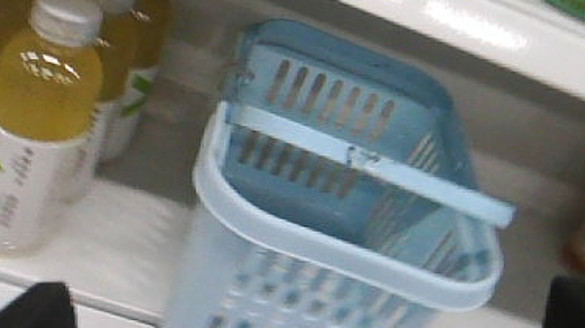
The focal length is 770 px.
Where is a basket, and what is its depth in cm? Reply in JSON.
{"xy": [343, 224], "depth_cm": 70.8}
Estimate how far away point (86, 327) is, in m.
0.529
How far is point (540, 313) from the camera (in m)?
0.738
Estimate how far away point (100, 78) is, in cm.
49.5
